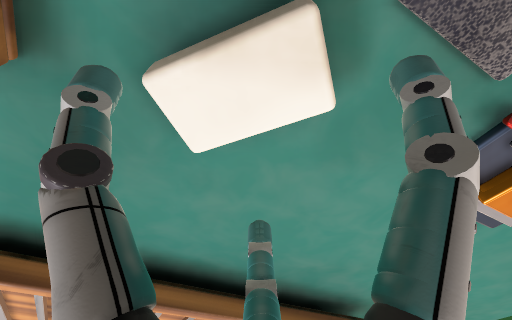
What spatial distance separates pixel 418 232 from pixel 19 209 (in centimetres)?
36.3

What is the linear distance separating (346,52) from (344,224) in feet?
0.67

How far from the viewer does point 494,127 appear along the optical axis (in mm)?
196

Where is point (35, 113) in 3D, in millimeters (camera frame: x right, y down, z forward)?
(-169, -36, 185)

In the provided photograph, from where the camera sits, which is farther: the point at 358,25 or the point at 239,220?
the point at 239,220

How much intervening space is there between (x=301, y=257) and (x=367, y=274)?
0.13 m

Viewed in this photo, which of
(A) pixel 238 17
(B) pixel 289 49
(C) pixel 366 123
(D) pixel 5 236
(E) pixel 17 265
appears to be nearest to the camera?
(B) pixel 289 49

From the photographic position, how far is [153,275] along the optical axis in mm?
377

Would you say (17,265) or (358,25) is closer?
(358,25)

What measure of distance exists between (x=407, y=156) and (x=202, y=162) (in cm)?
18.0

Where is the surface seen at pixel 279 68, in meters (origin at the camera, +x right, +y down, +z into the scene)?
(0.012, -0.048, 0.127)

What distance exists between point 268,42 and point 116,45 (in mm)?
102

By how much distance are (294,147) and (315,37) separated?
0.10 m

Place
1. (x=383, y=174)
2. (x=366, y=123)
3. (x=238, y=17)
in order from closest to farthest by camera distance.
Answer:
(x=238, y=17) < (x=366, y=123) < (x=383, y=174)

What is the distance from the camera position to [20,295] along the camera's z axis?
33.4 cm

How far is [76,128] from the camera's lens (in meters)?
0.07

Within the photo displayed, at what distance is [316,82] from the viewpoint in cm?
13.3

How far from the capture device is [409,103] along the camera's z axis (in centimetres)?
7.7

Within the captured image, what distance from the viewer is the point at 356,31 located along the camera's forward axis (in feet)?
0.49

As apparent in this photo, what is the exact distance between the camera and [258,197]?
0.25 m

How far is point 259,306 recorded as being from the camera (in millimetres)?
101

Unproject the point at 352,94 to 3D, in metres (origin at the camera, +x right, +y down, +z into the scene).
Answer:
(0.071, -0.048, 0.178)
